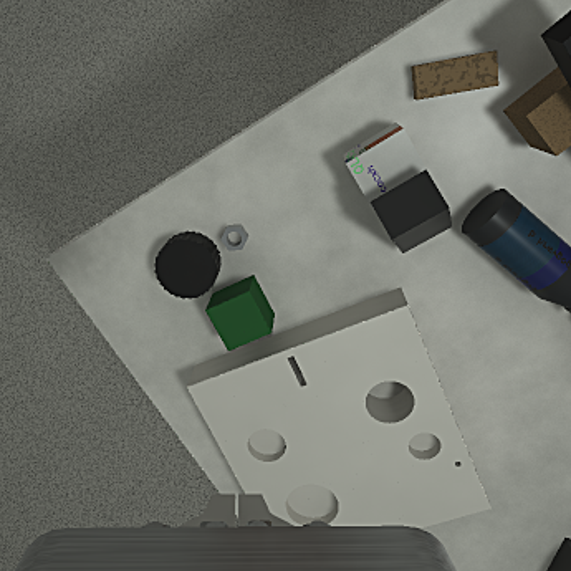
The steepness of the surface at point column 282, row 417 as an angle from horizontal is 0 degrees.
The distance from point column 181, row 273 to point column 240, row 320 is 62 mm.
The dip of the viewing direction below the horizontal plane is 70 degrees.
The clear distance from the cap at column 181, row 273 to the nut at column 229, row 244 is 9 mm.
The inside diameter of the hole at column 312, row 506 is 47 mm.
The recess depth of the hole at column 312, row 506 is 12 mm.
